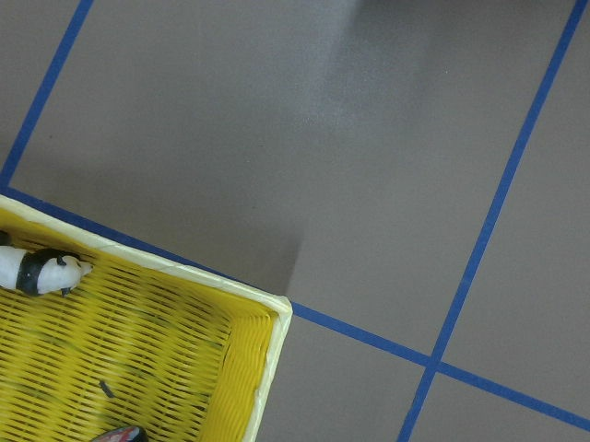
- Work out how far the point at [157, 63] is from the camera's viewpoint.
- 0.364 m.
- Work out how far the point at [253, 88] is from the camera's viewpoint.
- 0.370 m.
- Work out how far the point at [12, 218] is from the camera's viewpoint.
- 0.304 m.
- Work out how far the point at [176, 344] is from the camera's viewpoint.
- 0.350 m.
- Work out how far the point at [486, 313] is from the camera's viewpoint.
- 0.383 m.
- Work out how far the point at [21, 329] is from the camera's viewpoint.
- 0.347 m.
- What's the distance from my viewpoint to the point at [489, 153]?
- 0.386 m.
